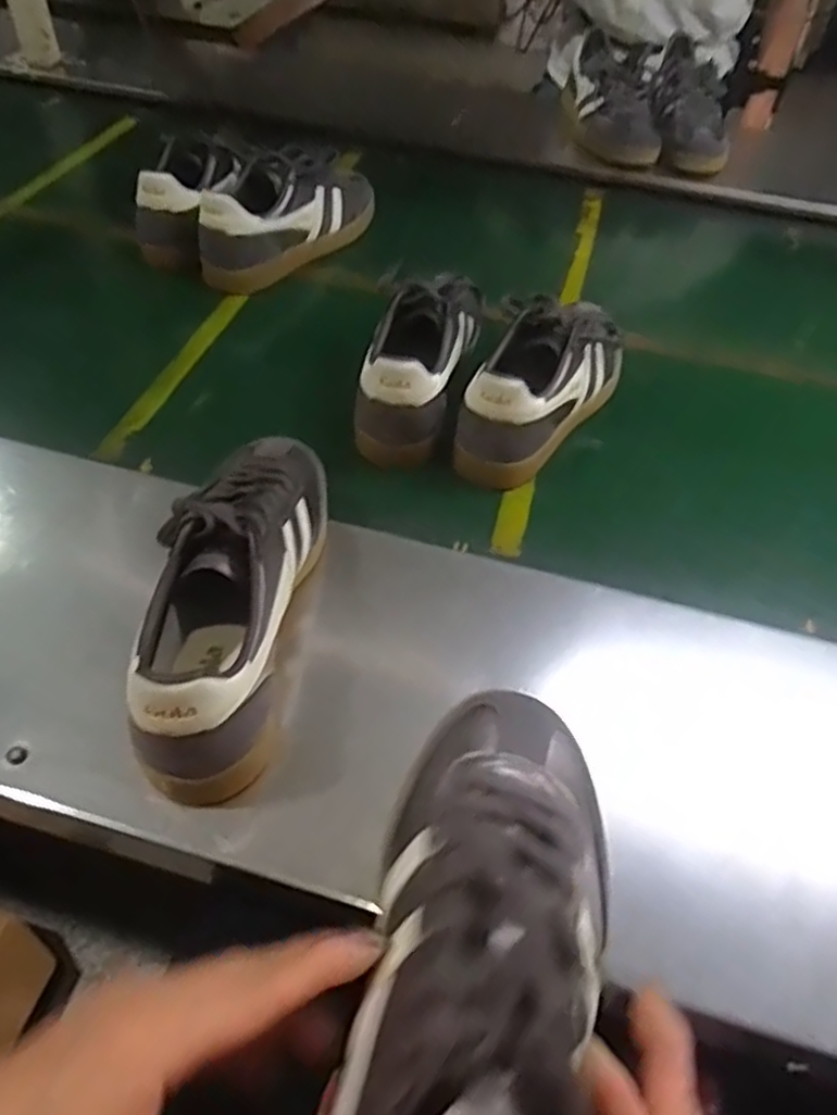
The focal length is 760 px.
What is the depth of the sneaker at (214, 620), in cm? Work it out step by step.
Edges: (270, 436), (174, 802)
Physical size across the view ≈ 24.1 cm
Apparent size = √((270 − 174)² + (802 − 436)²) = 378 px
Depth = focal length × physical size / apparent size = 760 × 24.1 / 378 = 48.5 cm
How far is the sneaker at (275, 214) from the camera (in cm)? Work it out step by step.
Edges: (201, 273), (371, 184)
Physical size across the view ≈ 22.6 cm
Apparent size = √((371 − 201)² + (273 − 184)²) = 192 px
Depth = focal length × physical size / apparent size = 760 × 22.6 / 192 = 89.5 cm
